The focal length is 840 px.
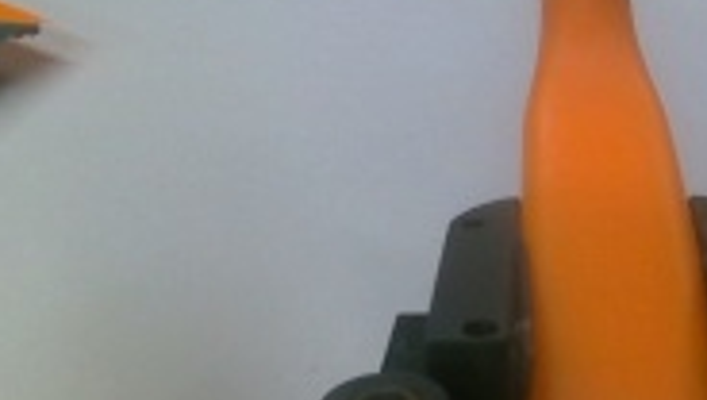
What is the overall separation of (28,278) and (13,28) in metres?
0.131

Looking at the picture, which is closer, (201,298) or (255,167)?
(201,298)

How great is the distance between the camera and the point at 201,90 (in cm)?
32.6

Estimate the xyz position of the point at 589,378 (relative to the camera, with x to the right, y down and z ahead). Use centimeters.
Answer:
(2.4, 1.8, 8.3)

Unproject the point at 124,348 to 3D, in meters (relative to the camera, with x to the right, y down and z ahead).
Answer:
(-0.056, 0.038, 0.227)

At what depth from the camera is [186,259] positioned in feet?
0.822

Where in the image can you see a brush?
(620, 336)

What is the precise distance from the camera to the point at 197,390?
210 millimetres

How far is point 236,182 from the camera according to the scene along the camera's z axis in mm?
275

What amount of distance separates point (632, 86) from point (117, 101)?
23.5cm

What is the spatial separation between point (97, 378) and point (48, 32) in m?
0.217

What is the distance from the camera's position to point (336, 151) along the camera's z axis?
27.7cm

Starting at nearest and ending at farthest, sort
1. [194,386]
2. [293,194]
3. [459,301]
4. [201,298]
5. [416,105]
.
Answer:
[459,301], [194,386], [201,298], [293,194], [416,105]

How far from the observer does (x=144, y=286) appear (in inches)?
9.67

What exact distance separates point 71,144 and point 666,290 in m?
0.261

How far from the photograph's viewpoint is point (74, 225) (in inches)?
10.85

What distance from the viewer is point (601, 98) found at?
13.5 centimetres

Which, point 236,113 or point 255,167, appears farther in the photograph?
point 236,113
